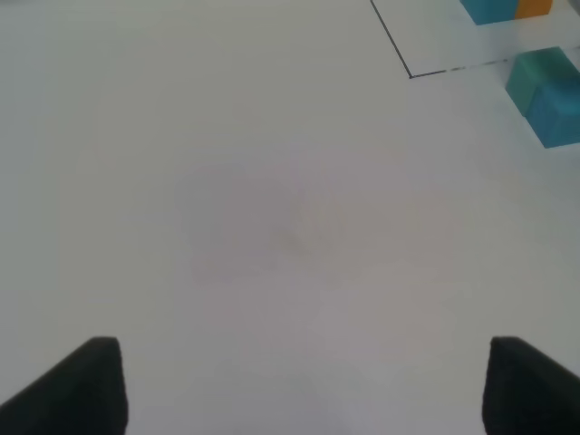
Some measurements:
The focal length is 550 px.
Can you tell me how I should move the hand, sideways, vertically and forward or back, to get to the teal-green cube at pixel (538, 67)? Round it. Right by 8 inches, up by 0 inches, forward by 15 inches.
